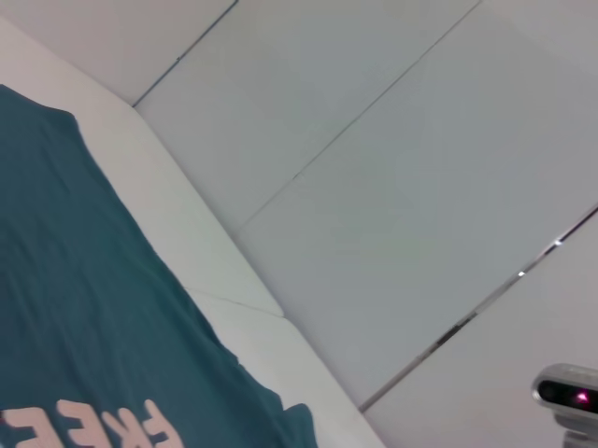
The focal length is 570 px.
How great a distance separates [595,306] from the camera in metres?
0.819

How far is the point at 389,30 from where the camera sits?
1.048 metres

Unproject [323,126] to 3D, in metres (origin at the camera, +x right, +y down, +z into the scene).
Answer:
(0.057, -0.190, 1.061)

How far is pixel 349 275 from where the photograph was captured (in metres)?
0.978

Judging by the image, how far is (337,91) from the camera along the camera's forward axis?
1064mm

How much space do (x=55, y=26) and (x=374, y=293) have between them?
0.716 meters

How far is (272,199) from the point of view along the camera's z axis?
1071 millimetres

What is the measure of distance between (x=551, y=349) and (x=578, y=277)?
0.112m

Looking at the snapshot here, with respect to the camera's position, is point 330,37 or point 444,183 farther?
point 330,37

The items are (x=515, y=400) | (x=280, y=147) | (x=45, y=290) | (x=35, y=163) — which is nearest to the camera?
(x=45, y=290)

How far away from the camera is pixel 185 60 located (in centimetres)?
120.3

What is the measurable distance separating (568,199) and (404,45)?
395 mm

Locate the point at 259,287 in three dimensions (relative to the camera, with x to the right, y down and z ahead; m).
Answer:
(-0.058, 0.103, 0.975)

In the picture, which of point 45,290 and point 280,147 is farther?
point 280,147

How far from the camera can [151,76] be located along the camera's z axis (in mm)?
1196

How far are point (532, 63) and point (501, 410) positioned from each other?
55.2cm

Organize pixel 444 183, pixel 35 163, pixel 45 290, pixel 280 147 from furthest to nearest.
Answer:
pixel 280 147 > pixel 444 183 > pixel 35 163 > pixel 45 290

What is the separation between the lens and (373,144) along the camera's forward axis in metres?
1.017

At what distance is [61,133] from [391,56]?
1.954ft

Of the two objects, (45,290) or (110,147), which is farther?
(110,147)

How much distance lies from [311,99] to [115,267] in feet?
2.022

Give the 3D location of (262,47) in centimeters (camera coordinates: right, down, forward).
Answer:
(-6.2, -36.2, 114.0)

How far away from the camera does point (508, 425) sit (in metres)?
0.828
